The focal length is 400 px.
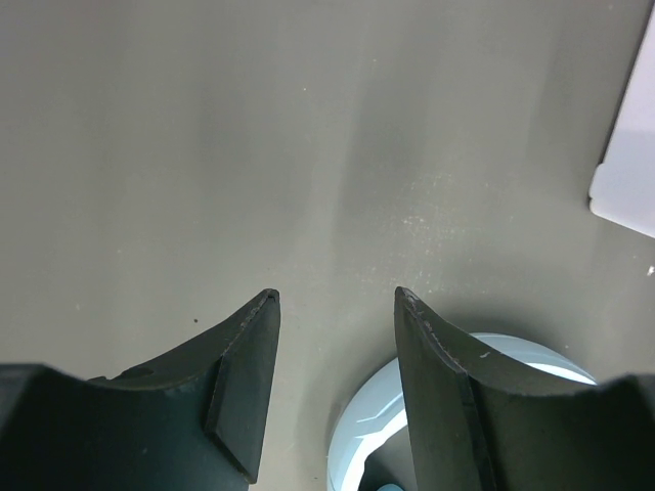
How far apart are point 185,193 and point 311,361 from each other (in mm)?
121

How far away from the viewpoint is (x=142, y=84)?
7.23 inches

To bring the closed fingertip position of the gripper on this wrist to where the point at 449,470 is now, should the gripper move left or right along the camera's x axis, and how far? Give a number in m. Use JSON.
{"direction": "right", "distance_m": 0.021}

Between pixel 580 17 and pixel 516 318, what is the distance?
0.168 m

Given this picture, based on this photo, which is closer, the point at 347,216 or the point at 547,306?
the point at 347,216

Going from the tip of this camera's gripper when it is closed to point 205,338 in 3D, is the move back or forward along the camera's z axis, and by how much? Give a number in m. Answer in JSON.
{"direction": "back", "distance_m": 0.053}

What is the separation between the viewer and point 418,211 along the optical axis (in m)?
0.219

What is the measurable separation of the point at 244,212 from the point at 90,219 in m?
0.077

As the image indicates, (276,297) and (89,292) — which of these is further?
(89,292)

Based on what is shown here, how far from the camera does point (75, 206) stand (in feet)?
0.647

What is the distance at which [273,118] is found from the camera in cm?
19.5

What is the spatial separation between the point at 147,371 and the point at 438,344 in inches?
2.41

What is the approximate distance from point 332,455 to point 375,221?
13.9 cm

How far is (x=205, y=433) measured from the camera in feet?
0.222

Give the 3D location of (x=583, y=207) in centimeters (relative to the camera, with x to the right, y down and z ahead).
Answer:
(14.6, -2.3, 23.0)

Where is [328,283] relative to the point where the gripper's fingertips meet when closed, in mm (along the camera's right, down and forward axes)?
(-4, 2, 78)

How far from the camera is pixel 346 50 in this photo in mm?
189

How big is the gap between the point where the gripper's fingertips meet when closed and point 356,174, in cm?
8.3

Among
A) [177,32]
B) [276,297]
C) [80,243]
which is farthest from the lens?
[80,243]

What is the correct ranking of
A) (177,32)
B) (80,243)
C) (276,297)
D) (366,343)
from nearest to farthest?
1. (276,297)
2. (177,32)
3. (80,243)
4. (366,343)

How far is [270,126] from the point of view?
0.644 ft

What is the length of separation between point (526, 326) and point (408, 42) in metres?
0.183

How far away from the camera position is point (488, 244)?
0.231 m

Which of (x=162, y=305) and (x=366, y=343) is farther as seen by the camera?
(x=366, y=343)

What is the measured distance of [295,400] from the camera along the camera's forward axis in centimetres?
24.9

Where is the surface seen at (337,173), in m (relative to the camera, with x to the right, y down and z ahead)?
(0.002, -0.038, 0.207)

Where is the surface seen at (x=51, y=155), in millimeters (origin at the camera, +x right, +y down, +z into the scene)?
(-134, -43, 189)
